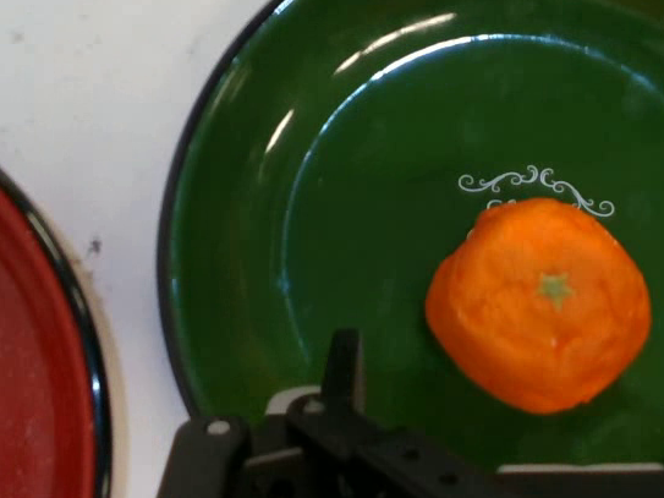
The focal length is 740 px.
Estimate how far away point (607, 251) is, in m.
0.209
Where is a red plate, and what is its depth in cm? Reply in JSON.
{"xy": [38, 393], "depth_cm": 24.1}
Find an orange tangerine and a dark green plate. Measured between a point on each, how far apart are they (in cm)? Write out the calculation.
Orange tangerine: pixel (539, 299), depth ≈ 20.5 cm
Dark green plate: pixel (362, 109), depth ≈ 26.4 cm
Difference across the image ≈ 8.0 cm
Depth difference = 26.4 − 20.5 = 5.9 cm
Total distance = √(difference across the image² + depth difference²) = √(8.0² + 5.9²) = 9.9 cm
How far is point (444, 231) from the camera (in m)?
0.256
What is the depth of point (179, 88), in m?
0.269
